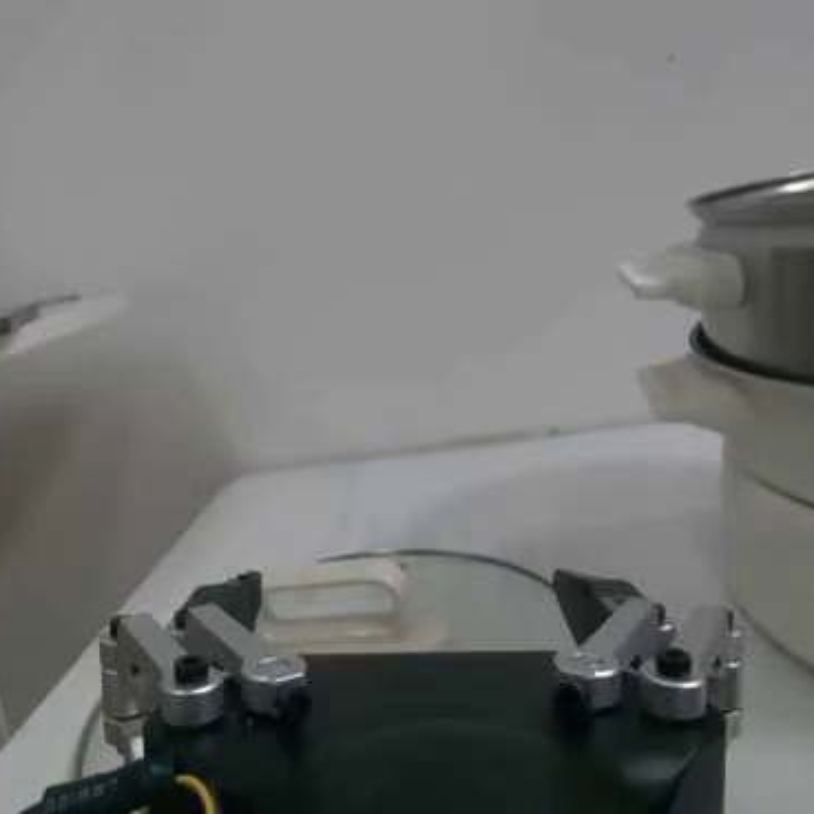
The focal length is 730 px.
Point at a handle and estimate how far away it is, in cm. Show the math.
Pixel: (691, 275)
Opposite edges: (630, 263), (744, 287)
Size in pixels = √((744 − 630)² + (287 − 263)²) = 116 px
Physical size ≈ 5.3 cm
Depth = focal length × physical size ÷ size in pixels = 730 × 5.3 ÷ 116 = 33.4 cm
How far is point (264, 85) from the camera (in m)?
0.669
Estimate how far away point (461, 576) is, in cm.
48.4
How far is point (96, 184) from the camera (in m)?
0.717
